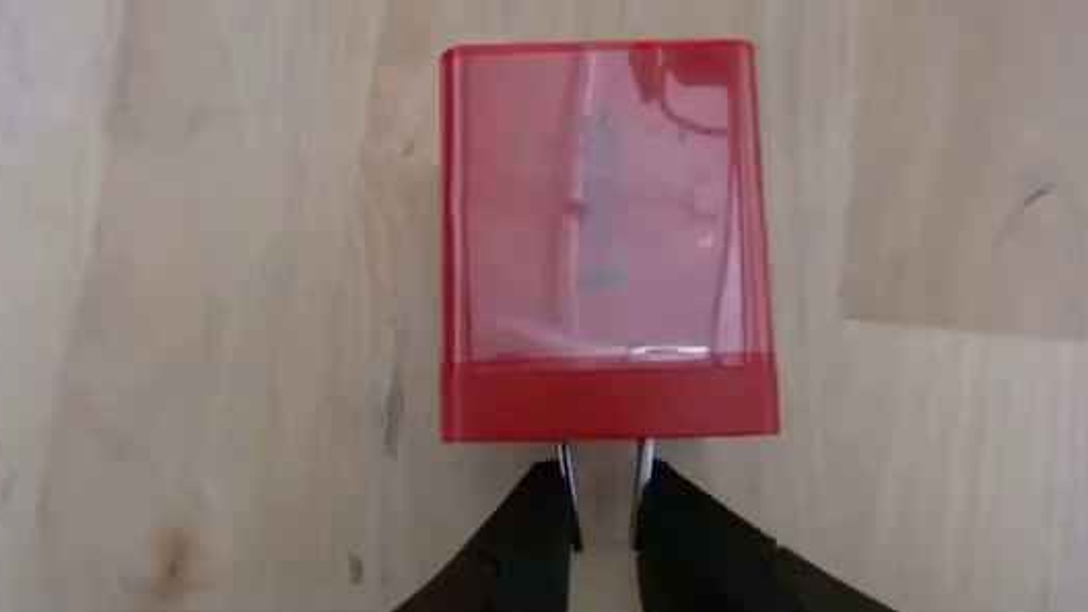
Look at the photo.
So how far away from us is the red block in this picture? A rough figure will do. Say it as you would aloud.
nine centimetres

Quick one: is the red block under 3 centimetres wide?
no

